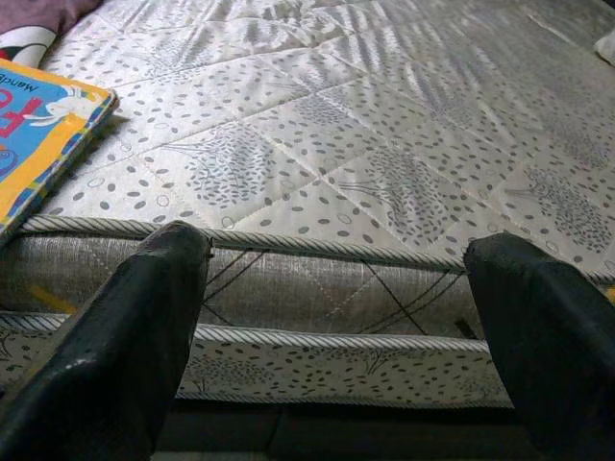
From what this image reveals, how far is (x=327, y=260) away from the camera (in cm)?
26.7

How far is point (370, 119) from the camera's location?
0.40m

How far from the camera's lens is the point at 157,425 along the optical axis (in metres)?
0.07

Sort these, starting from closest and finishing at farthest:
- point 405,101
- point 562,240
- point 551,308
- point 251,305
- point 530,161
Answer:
point 551,308 → point 251,305 → point 562,240 → point 530,161 → point 405,101

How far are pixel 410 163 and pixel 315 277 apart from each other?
157 mm

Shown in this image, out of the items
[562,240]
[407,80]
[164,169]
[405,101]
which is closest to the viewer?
[164,169]

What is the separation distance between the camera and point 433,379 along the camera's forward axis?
0.34m

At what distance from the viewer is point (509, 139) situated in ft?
1.40

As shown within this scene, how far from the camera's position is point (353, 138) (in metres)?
0.37

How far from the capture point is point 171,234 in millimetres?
87

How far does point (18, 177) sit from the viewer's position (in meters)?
0.25

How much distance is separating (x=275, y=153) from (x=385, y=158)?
102 mm

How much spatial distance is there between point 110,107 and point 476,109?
1.293 feet

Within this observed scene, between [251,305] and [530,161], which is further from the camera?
[530,161]

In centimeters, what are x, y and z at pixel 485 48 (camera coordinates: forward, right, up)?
(63.2, 28.7, 29.2)

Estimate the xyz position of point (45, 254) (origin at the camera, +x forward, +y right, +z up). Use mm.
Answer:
(240, -164, -17)

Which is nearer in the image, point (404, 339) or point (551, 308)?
point (551, 308)

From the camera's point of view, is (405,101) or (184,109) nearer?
(184,109)

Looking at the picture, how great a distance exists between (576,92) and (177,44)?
0.56 meters

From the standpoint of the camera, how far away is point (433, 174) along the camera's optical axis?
13.87 inches

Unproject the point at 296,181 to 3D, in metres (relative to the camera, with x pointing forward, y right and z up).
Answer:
(0.309, -0.011, 0.037)

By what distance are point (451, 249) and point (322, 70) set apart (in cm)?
27.6

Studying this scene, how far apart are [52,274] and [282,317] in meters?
0.15
